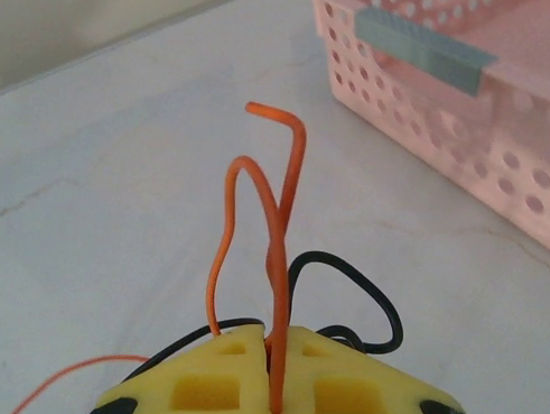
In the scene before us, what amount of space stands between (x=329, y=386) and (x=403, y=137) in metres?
0.203

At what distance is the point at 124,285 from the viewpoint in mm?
228

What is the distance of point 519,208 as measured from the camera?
0.197 meters

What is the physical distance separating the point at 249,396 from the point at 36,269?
0.224 meters

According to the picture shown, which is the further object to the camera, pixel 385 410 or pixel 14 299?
pixel 14 299

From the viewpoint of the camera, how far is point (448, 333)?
17.9cm

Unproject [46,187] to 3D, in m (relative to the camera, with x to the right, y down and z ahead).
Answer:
(-0.158, -0.013, 0.302)

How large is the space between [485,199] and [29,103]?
0.393 meters

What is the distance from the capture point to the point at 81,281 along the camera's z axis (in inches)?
9.28

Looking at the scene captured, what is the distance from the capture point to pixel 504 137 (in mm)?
181

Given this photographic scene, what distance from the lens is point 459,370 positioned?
0.553ft

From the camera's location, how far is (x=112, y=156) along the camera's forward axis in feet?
1.034

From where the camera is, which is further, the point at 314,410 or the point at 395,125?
the point at 395,125

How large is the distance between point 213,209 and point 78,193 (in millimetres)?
101

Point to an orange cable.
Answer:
(283, 205)

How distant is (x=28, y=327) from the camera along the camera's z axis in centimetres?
22.0

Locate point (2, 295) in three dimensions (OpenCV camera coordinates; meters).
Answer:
(-0.148, 0.048, 0.238)

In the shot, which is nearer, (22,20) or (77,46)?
(22,20)
